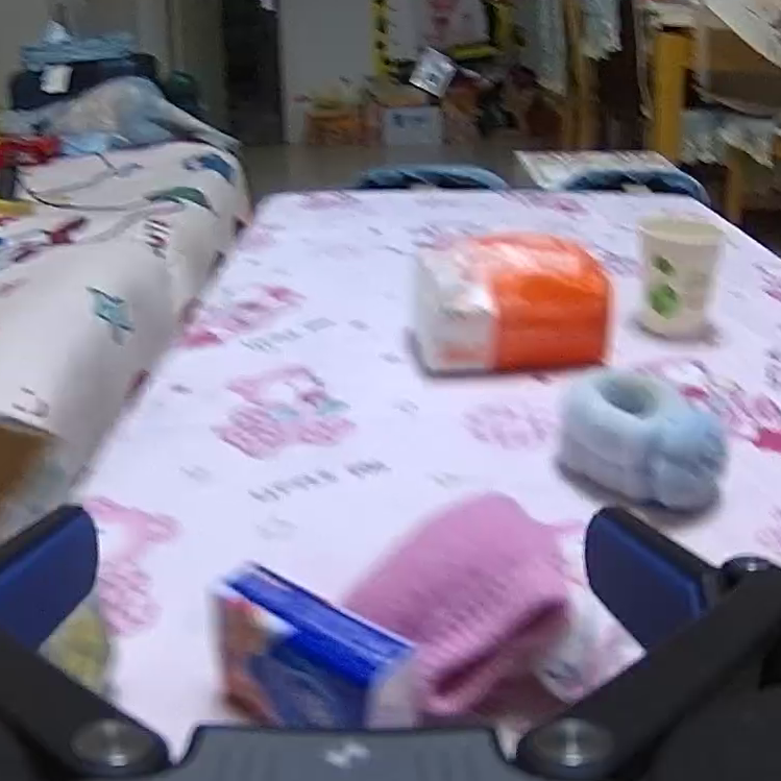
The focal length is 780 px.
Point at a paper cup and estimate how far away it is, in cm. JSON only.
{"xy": [677, 274], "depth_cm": 49.7}
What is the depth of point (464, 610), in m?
0.230
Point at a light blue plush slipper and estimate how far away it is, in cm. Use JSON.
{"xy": [645, 441], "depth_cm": 33.4}
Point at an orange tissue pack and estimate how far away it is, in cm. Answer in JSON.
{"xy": [510, 306], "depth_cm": 46.0}
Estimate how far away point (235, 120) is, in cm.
449.1
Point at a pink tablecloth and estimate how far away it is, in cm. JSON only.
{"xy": [309, 415], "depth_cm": 43.9}
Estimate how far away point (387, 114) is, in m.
3.820
